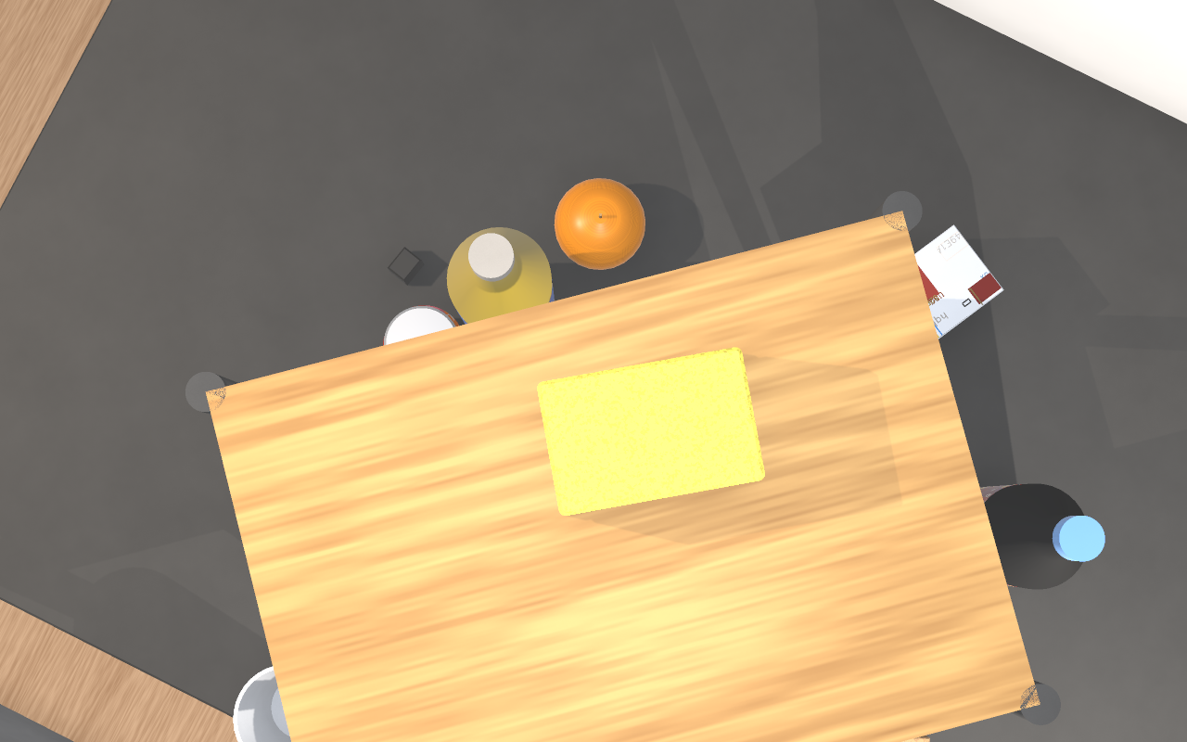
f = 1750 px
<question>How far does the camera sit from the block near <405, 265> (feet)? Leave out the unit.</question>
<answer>4.7</answer>
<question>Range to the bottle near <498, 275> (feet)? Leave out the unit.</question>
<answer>3.8</answer>
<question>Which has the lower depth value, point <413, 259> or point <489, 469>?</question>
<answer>point <489, 469></answer>
